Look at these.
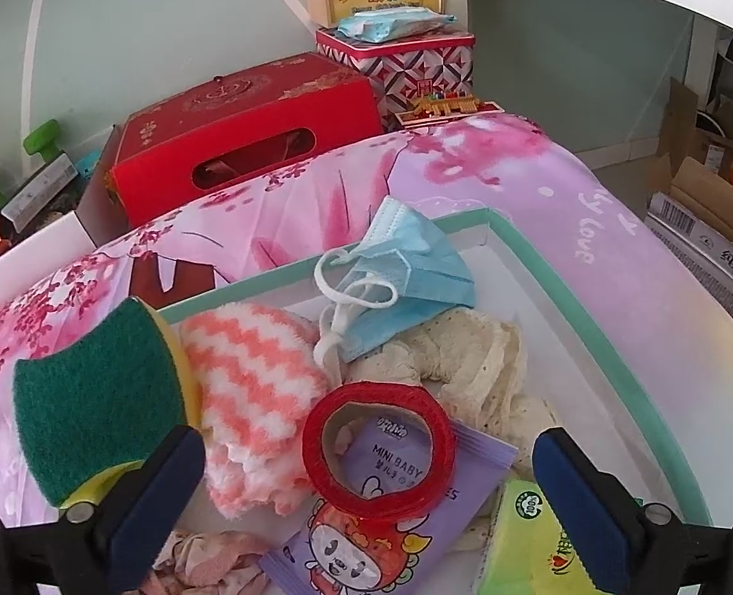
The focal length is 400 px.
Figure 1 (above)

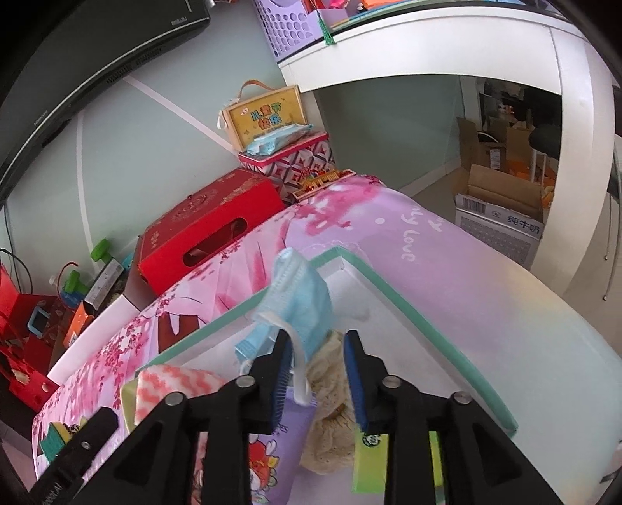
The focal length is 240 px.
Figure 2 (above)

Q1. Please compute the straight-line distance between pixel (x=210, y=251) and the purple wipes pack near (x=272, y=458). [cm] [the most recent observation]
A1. They're about 42.3 centimeters apart.

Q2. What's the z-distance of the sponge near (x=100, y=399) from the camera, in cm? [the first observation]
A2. Around 13.9 centimeters.

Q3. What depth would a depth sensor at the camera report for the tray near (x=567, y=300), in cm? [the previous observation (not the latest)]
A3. Somewhere near 19.5 centimeters.

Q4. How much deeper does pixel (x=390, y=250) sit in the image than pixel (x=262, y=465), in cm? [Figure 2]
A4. Just about 15.8 centimeters.

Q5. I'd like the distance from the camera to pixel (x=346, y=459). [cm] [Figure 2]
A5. I'd say 12.6 centimeters.

